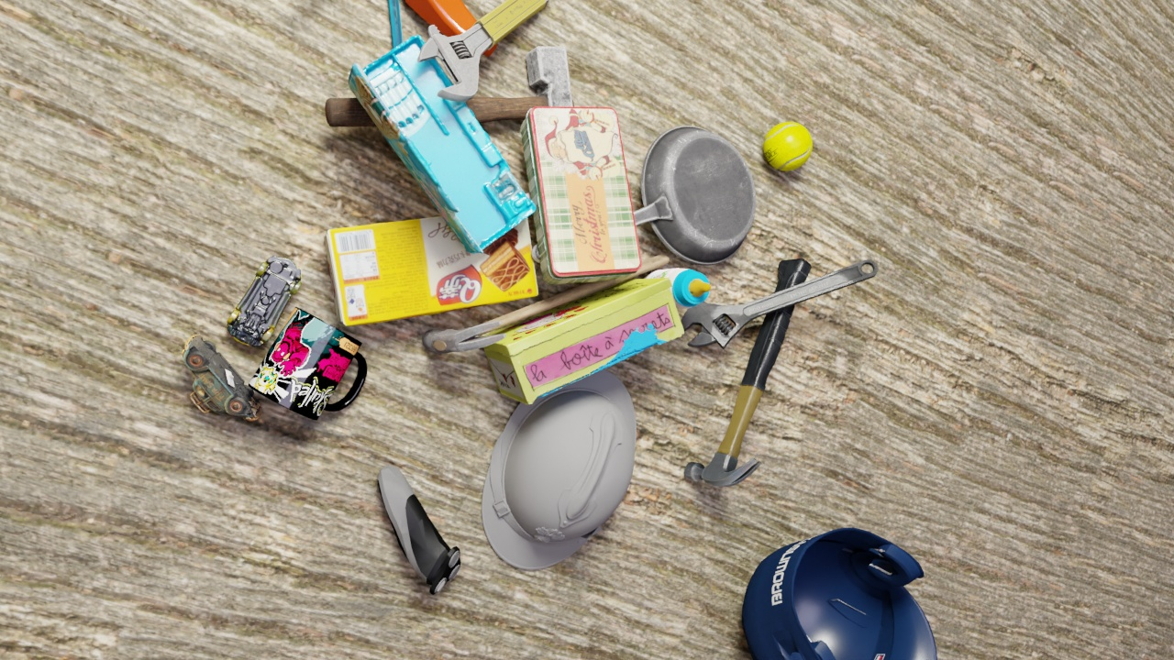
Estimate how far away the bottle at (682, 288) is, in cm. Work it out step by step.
Edges: (645, 277), (707, 277)
Real span across the line of sight ≈ 7.7 cm
Span in the image = 707 - 645 = 62 px
Focal length ≈ 840 px
Distance = focal length · real span / span in the image = 840 · 7.7 / 62 = 104.3 cm
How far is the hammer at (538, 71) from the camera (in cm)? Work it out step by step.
Edges: (329, 125), (569, 67)
Real span across the line of sight ≈ 28.8 cm
Span in the image = √((569 - 329)² + (125 - 67)²) = 247 px
Distance = focal length · real span / span in the image = 840 · 28.8 / 247 = 97.9 cm
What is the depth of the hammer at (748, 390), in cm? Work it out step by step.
Edges: (810, 267), (710, 485)
Real span across the line of sight ≈ 32.2 cm
Span in the image = √((810 - 710)² + (485 - 267)²) = 240 px
Distance = focal length · real span / span in the image = 840 · 32.2 / 240 = 112.7 cm
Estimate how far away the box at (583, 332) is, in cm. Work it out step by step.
Edges: (493, 378), (675, 301)
Real span across the line of sight ≈ 23.9 cm
Span in the image = √((675 - 493)² + (378 - 301)²) = 198 px
Distance = focal length · real span / span in the image = 840 · 23.9 / 198 = 101.4 cm
